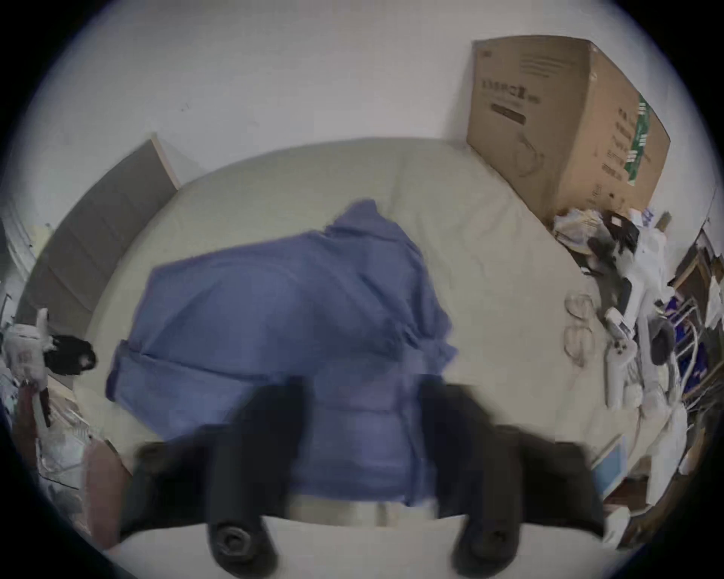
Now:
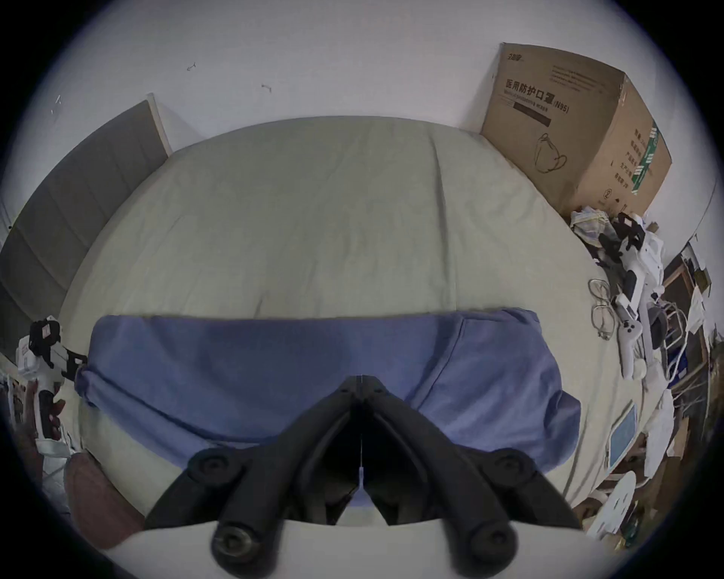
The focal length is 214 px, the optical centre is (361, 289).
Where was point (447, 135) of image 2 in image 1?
[424, 150]
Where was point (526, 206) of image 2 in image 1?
[495, 218]
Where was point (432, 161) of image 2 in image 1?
[396, 184]
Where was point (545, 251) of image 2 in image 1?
[506, 266]
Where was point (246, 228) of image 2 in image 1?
[224, 267]
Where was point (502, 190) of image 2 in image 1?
[468, 204]
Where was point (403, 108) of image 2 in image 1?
[384, 127]
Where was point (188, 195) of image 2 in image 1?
[187, 234]
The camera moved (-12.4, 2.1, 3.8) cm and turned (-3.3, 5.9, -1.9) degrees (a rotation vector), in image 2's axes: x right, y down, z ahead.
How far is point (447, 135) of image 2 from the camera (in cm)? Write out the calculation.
Same point in image 1: (424, 150)
Lens distortion: too large to triangulate
Depth ≈ 58.8 cm
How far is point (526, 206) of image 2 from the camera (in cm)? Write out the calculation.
Same point in image 1: (495, 218)
Lens distortion: too large to triangulate
Depth ≈ 37.3 cm
